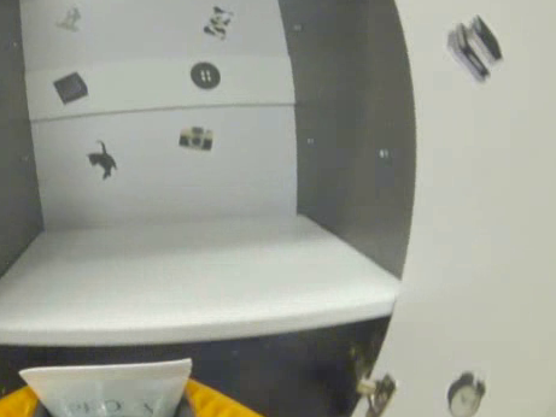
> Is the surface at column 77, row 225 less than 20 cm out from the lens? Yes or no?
no
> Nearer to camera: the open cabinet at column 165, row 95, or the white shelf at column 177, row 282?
the white shelf
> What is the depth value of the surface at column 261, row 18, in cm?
49.4 cm
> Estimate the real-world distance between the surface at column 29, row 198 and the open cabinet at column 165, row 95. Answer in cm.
22.8 cm
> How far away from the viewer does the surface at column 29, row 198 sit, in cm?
39.8 cm
